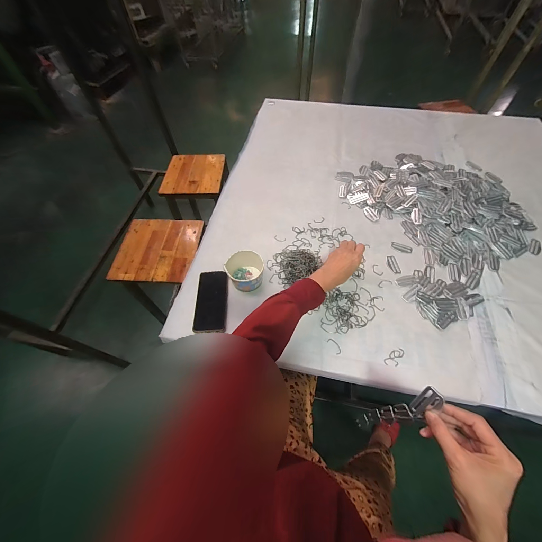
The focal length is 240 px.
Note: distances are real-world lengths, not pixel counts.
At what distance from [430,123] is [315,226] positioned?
0.818m

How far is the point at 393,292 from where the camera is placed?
62.4cm

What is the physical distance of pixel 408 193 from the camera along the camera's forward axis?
30.59 inches

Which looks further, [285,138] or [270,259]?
[285,138]

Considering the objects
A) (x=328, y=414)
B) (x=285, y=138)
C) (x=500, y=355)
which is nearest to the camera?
(x=500, y=355)

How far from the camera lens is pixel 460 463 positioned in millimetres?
273

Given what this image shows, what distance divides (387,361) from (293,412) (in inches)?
9.77

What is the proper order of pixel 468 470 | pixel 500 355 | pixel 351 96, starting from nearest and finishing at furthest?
pixel 468 470
pixel 500 355
pixel 351 96

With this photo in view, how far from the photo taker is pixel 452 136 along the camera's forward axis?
0.986 metres

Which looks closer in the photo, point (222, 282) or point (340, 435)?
point (222, 282)

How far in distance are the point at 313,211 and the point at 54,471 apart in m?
1.577

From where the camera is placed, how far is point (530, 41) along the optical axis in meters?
1.170

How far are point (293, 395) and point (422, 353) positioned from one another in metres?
0.316

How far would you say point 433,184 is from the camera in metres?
0.792

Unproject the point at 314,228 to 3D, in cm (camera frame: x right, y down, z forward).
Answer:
(13.5, -13.1, 74.4)

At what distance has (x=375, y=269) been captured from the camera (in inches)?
26.15

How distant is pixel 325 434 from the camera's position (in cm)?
110.1

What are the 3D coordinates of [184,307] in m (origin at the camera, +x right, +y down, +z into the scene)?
(-0.213, 0.090, 0.597)

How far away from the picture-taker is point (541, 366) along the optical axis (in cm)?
52.0

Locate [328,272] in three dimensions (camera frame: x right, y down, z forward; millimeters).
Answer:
(122, 3, 511)

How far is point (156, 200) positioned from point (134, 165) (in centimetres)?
31.6

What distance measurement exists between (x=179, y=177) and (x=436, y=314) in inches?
45.03

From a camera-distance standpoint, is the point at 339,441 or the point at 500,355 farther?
the point at 339,441
